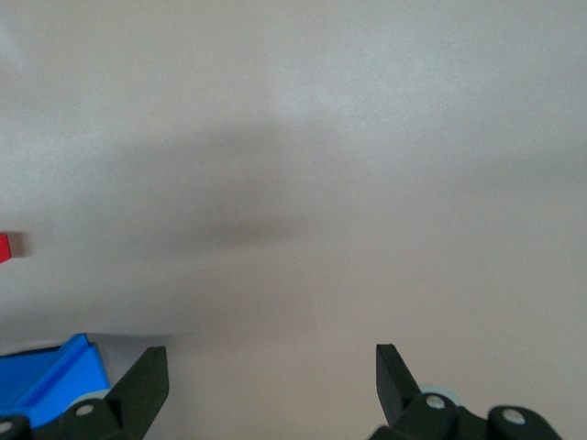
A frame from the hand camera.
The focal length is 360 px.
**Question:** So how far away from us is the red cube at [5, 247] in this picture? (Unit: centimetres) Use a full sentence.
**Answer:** The camera sees the red cube at [5, 247] at a depth of 46.0 centimetres.

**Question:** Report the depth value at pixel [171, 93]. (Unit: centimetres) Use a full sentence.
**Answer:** Measured from the camera, pixel [171, 93] is 41.3 centimetres away.

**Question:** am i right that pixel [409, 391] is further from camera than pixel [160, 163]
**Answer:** No

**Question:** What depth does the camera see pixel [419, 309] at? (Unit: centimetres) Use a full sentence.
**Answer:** The range from the camera to pixel [419, 309] is 49.0 centimetres.

